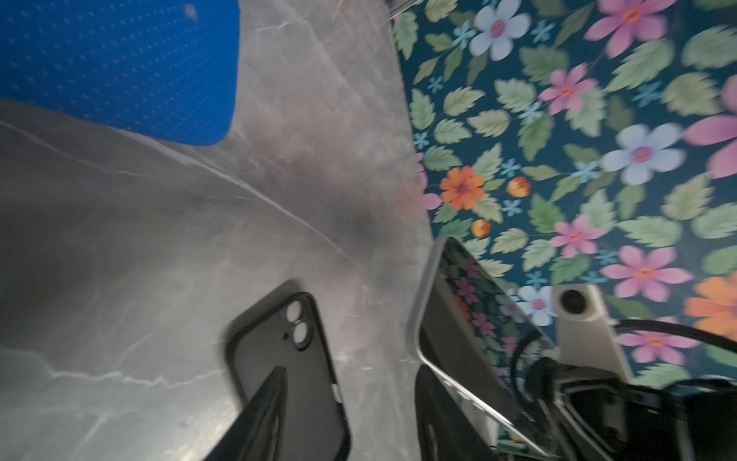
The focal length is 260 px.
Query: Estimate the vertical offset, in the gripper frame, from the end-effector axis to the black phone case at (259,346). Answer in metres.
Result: Down 0.06 m.
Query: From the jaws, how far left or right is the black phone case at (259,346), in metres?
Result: Left 0.06 m.
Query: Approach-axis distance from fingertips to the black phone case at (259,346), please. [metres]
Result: 0.06 m.
